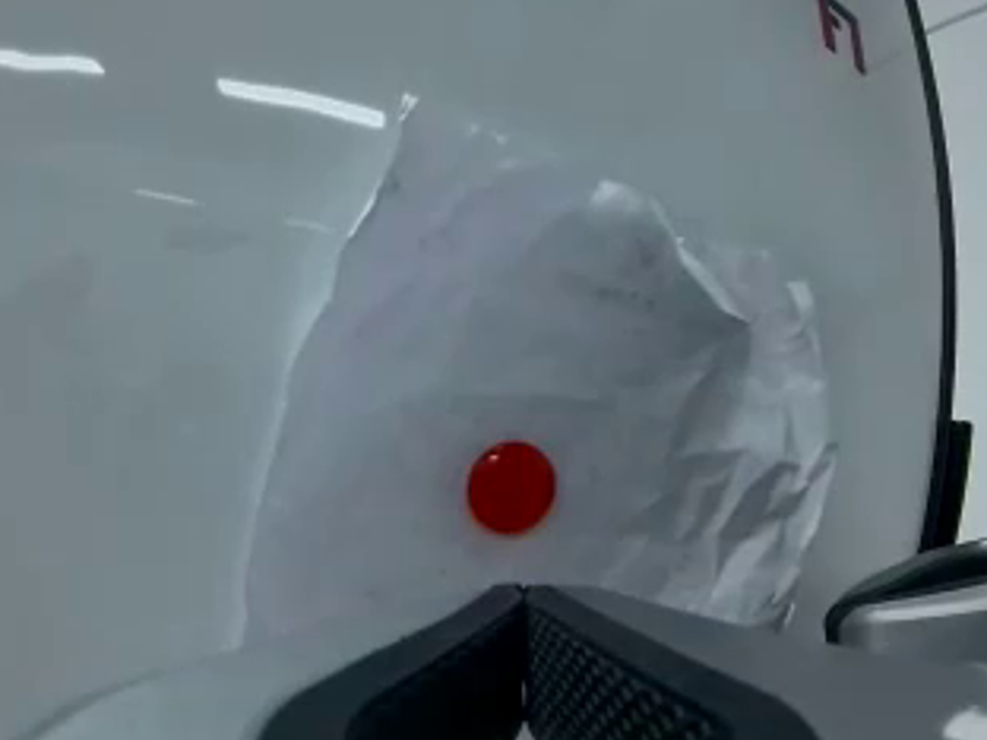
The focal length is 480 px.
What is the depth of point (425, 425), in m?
0.144
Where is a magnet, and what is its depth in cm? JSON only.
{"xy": [514, 488], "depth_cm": 15.3}
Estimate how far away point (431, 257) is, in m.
0.146
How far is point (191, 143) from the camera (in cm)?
12.1
